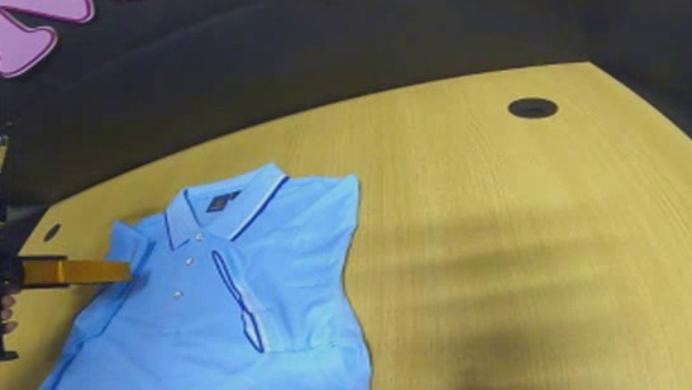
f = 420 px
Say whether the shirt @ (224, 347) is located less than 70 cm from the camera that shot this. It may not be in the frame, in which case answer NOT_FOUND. yep
